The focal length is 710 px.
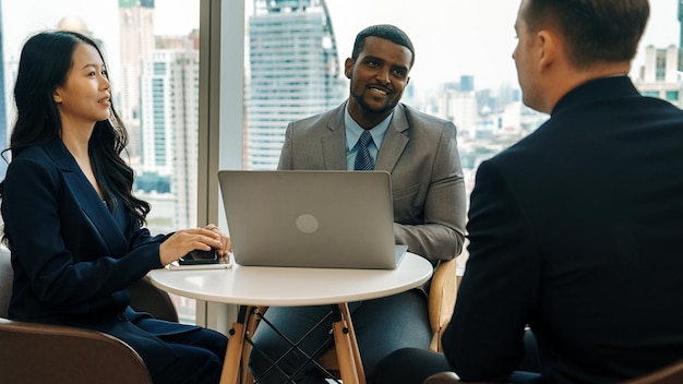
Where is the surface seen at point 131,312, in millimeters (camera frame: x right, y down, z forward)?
(-669, 384, 2270)

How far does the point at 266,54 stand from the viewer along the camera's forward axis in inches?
126

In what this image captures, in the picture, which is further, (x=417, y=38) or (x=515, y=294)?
(x=417, y=38)

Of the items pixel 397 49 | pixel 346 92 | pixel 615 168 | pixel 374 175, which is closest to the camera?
pixel 615 168

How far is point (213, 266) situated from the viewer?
2.05 m

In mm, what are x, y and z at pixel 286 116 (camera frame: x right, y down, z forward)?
(-247, -340, 3195)

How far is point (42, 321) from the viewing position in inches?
78.3

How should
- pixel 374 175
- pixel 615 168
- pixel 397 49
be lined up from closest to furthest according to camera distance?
pixel 615 168 < pixel 374 175 < pixel 397 49

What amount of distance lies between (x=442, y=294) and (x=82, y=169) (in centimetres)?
120

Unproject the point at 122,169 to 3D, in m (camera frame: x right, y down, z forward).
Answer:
(-0.73, -0.07, 2.37)

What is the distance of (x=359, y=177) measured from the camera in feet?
5.90

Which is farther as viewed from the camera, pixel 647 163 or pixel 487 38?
pixel 487 38

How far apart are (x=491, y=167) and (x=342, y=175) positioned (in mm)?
567

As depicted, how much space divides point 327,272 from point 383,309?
454 mm

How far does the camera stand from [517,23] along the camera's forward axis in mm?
1512

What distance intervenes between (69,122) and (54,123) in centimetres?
7

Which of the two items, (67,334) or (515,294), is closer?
(515,294)

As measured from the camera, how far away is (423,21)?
9.59 feet

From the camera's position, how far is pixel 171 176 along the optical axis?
3.39 metres

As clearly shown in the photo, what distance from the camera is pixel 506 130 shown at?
114 inches

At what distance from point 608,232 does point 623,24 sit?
1.34ft

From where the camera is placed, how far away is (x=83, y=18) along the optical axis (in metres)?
3.35

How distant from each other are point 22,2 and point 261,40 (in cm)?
121
